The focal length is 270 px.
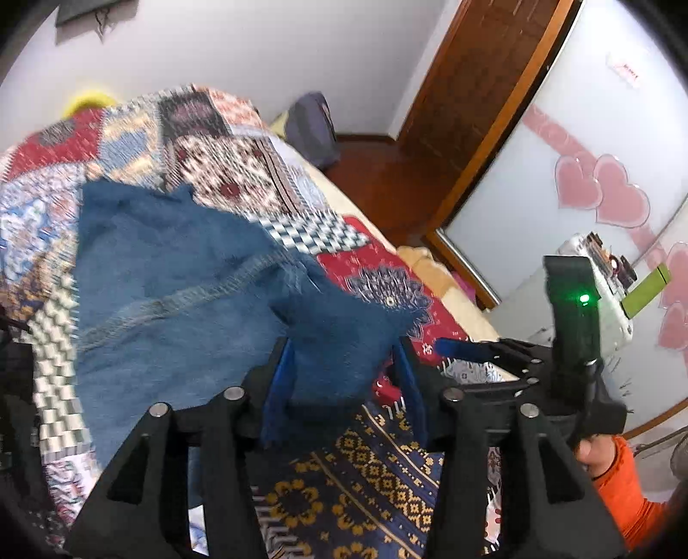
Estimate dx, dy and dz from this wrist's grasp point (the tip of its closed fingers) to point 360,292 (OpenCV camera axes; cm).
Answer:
(2.0, -1.7, 18.5)

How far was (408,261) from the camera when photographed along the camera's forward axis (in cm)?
38.1

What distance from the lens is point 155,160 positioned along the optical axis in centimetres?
31.7

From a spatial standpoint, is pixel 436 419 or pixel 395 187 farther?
pixel 395 187

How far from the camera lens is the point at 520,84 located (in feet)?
1.982

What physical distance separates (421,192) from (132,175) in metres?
1.641

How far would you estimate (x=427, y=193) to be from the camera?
5.476ft

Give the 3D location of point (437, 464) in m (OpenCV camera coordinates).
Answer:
(0.090, 0.180, 0.196)

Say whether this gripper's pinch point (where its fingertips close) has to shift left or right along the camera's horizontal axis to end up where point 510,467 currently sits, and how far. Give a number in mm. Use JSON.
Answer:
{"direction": "right", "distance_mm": 48}

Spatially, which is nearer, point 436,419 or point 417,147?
point 436,419

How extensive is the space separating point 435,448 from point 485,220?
1.167m

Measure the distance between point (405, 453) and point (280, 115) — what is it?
1597mm

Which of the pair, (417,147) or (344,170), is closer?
(344,170)

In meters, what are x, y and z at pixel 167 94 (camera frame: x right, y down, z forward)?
(-0.420, -0.434, 0.405)

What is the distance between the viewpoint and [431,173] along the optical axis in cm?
177.1

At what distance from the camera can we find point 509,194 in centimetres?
88.5

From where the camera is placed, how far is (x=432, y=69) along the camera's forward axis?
1.381 metres

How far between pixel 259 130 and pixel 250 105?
173 mm

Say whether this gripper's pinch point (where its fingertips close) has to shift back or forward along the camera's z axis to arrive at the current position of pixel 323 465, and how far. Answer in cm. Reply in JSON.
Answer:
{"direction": "forward", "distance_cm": 4.1}

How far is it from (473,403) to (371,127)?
2105 mm

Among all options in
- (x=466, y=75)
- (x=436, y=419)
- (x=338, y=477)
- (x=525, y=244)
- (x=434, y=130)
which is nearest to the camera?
(x=436, y=419)

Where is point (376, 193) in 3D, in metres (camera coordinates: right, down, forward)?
(0.182, -0.481, 1.447)

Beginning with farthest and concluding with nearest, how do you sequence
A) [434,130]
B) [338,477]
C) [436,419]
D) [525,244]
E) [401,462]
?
1. [434,130]
2. [525,244]
3. [401,462]
4. [338,477]
5. [436,419]

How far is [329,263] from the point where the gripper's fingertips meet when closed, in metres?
0.214

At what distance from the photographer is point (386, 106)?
1.670 meters

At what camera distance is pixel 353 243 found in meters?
0.395

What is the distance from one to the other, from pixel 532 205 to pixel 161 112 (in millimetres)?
1225
